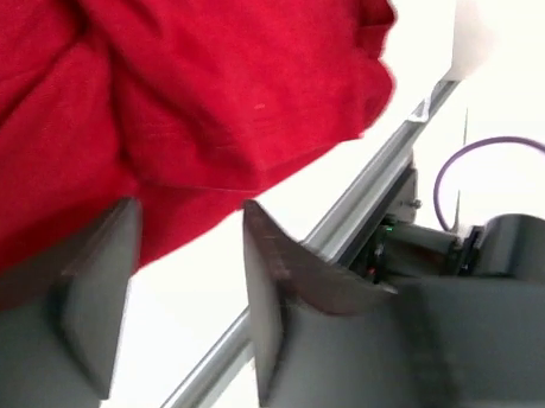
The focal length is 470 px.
Operator: In this image, is the metal rail at <221, 364> less than 6cm from the tips of the fingers?
Robot: No.
